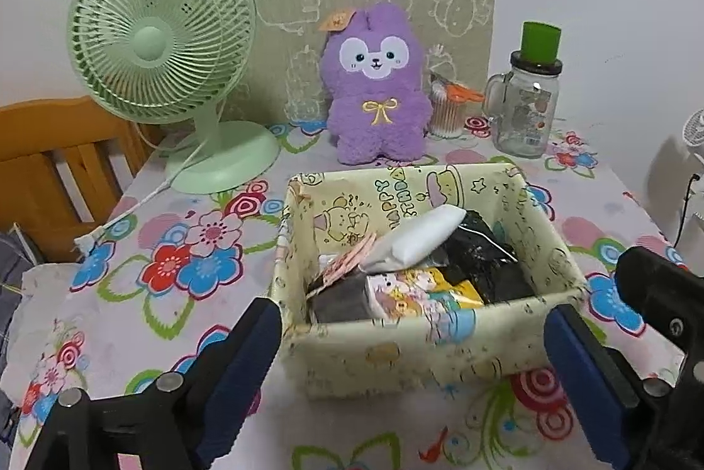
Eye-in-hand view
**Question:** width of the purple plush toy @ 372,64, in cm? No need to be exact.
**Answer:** 12

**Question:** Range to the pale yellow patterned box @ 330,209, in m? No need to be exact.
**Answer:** 0.33

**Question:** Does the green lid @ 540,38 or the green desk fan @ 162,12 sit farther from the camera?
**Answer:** green lid

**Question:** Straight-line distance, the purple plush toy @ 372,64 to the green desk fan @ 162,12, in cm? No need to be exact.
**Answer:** 27

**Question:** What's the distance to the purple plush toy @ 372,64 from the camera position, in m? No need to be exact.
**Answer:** 0.48

